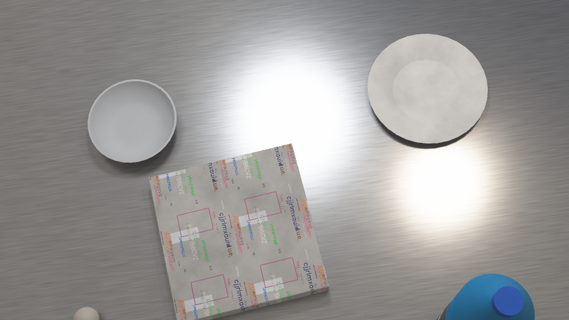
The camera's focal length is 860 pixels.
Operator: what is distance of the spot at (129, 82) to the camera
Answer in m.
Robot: around 1.29 metres
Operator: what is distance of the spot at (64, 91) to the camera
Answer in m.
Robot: around 1.33 metres
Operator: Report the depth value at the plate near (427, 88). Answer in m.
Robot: around 1.30 metres
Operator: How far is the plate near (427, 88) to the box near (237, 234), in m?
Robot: around 0.36 metres
